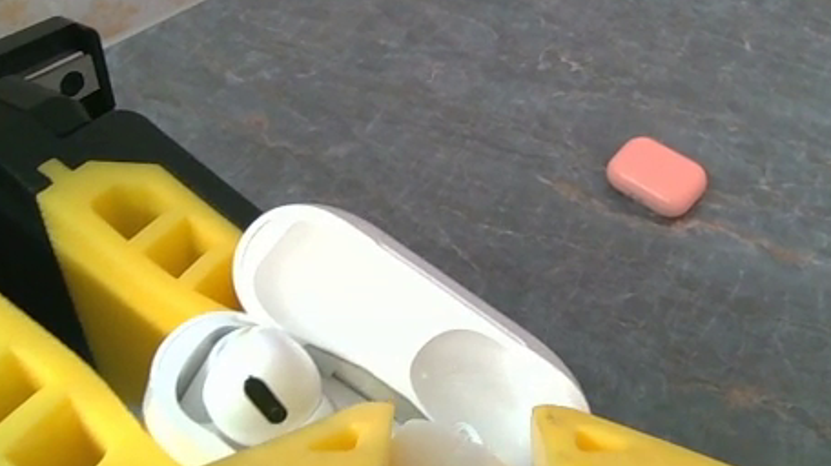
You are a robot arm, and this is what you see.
Query: Which image half, left or right, should the arm drop a lid in so it shares a side with the pink case located at <649, 172>?
A) left B) right
Result: B
Query: If the image were mirrored left to right before planning, on which side, right or left, would the pink case located at <649, 172> appear?
A) left B) right
Result: A
